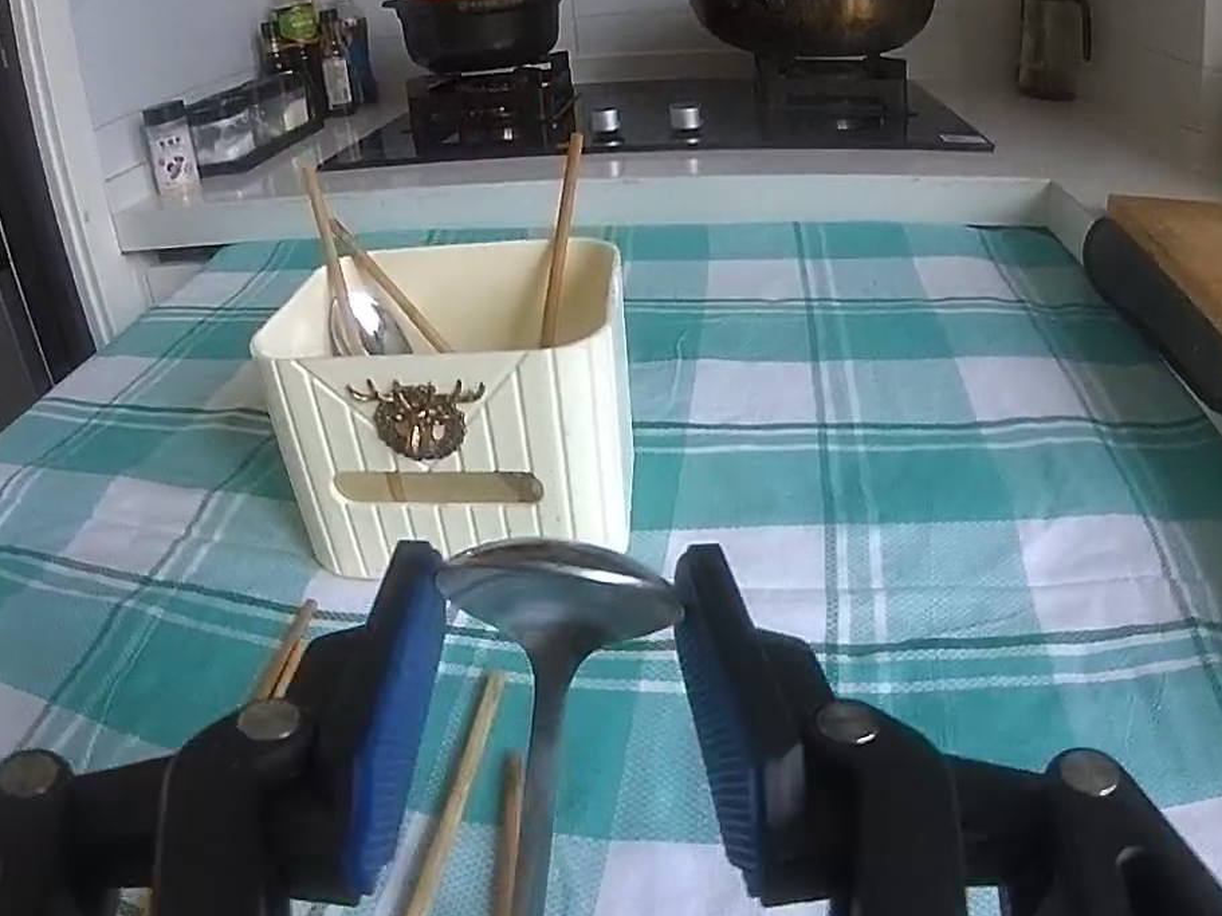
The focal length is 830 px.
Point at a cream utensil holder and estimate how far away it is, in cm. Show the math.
Pixel: (498, 436)
Opposite edges: (273, 427), (626, 385)
Apparent size = √((626 - 273)² + (427 - 385)²) = 355 px
Actual size ≈ 15.8 cm
Distance = focal length · actual size / apparent size = 830 · 15.8 / 355 = 36.9 cm
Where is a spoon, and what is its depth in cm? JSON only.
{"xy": [565, 600], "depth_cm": 11.1}
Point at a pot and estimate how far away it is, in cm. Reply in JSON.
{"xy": [804, 7], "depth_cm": 81.8}
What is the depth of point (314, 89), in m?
1.204
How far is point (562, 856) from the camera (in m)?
0.251
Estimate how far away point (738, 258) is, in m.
0.703
